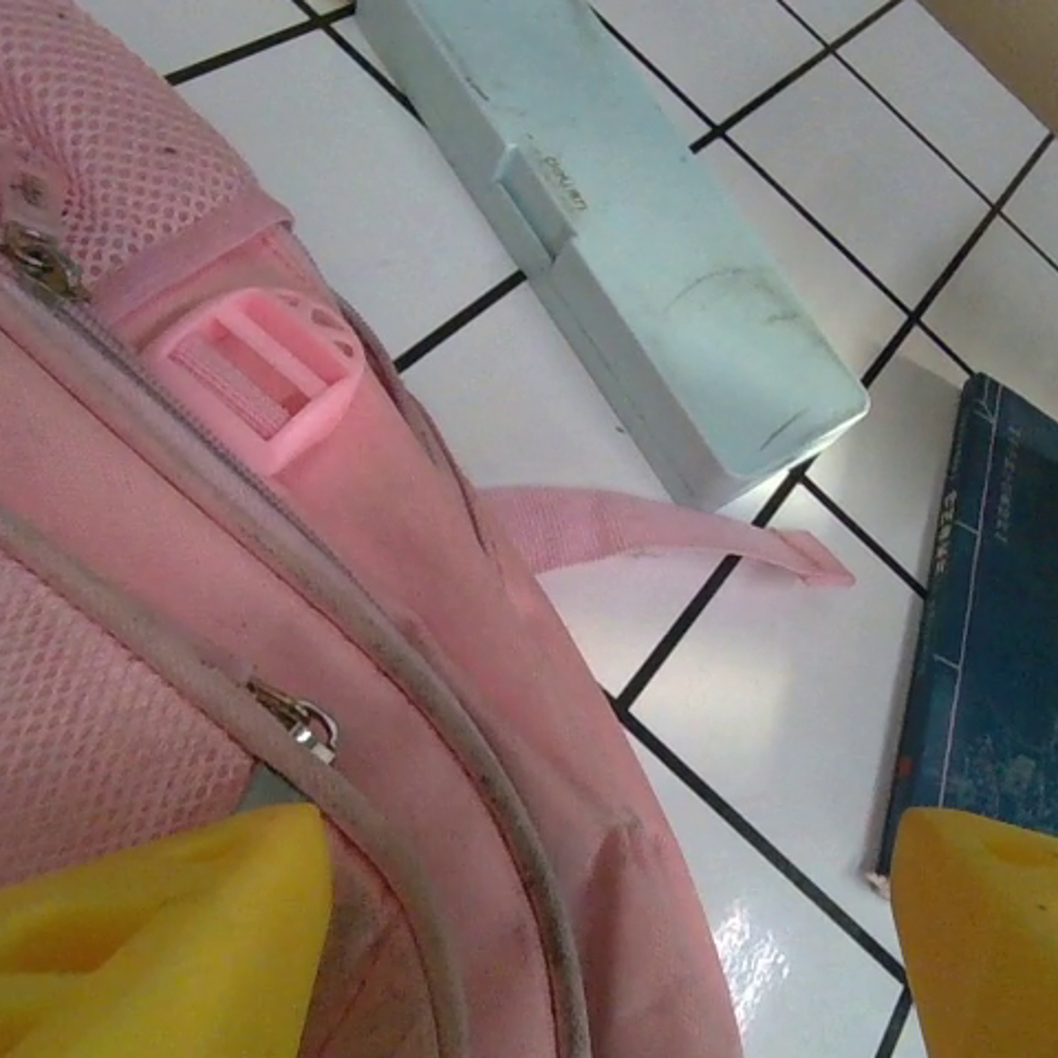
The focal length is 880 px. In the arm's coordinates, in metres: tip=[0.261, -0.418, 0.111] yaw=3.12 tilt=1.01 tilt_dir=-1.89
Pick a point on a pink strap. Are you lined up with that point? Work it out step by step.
Pink strap: at (563, 527)
Going straight down, the gripper lands at: (476, 891)
Offset right in the picture: about 0.030 m
Offset up in the picture: about 0.092 m
Picture right, in the arm's axes = (cos(yaw), sin(yaw)) = (cos(3.12), sin(3.12)) = (-1.000, 0.022)
Picture up, in the arm's axes = (-sin(yaw), cos(yaw)) = (-0.022, -1.000)
Move = offset right * picture right + offset up * picture up = 0.030 * (-1.000, 0.022) + 0.092 * (-0.022, -1.000) = (-0.032, -0.091) m
Goal = tip + move = (0.261, -0.418) + (-0.032, -0.091) = (0.229, -0.509) m
Length of the move = sqrt((-0.032)^2 + (-0.091)^2) = 0.096 m
Lined up (within 0.02 m)? 0.096 >= 0.02, so no
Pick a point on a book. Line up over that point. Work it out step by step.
Book: at (1003, 739)
Going straight down, the gripper lands at: (476, 891)
Offset right in the picture: about 0.164 m
Offset up in the picture: about 0.050 m
Picture right, in the arm's axes = (cos(yaw), sin(yaw)) = (cos(3.12), sin(3.12)) = (-1.000, 0.022)
Picture up, in the arm's axes = (-sin(yaw), cos(yaw)) = (-0.022, -1.000)
Move = offset right * picture right + offset up * picture up = 0.164 * (-1.000, 0.022) + 0.050 * (-0.022, -1.000) = (-0.165, -0.046) m
Goal = tip + move = (0.261, -0.418) + (-0.165, -0.046) = (0.096, -0.464) m
Length of the move = sqrt((-0.165)^2 + (-0.046)^2) = 0.171 m
Already lined up (within 0.02 m)? 0.171 >= 0.02, so no
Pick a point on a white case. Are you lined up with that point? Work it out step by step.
White case: at (719, 373)
Going straight down, the gripper lands at: (476, 891)
Offset right in the picture: about 0.065 m
Offset up in the picture: about 0.134 m
Picture right, in the arm's axes = (cos(yaw), sin(yaw)) = (cos(3.12), sin(3.12)) = (-1.000, 0.022)
Picture up, in the arm's axes = (-sin(yaw), cos(yaw)) = (-0.022, -1.000)
Move = offset right * picture right + offset up * picture up = 0.065 * (-1.000, 0.022) + 0.134 * (-0.022, -1.000) = (-0.068, -0.133) m
Goal = tip + move = (0.261, -0.418) + (-0.068, -0.133) = (0.193, -0.551) m
Length of the move = sqrt((-0.068)^2 + (-0.133)^2) = 0.149 m
Lined up (within 0.02 m)? 0.149 >= 0.02, so no
